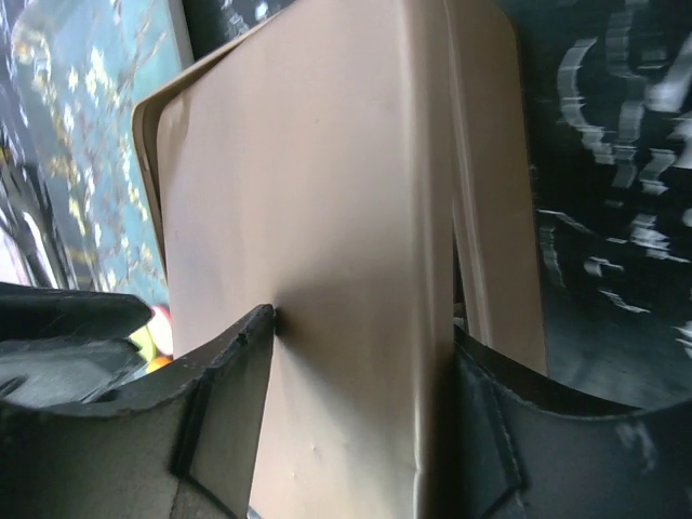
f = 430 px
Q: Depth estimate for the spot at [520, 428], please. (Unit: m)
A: 0.064 meters
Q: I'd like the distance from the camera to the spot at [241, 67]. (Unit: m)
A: 0.143 meters
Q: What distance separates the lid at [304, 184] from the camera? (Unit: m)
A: 0.127 meters
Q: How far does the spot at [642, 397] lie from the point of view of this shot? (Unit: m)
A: 0.150 meters
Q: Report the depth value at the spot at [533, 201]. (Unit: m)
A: 0.158 meters
